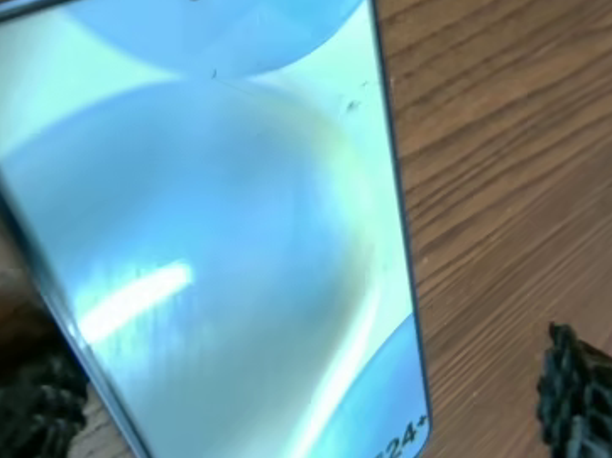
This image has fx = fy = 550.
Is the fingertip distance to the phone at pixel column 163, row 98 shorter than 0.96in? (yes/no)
no
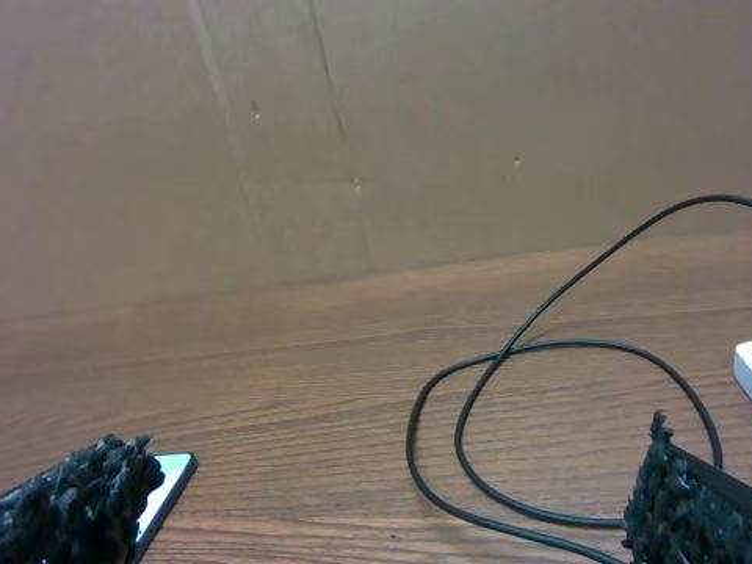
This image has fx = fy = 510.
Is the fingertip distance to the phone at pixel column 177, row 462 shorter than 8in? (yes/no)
no
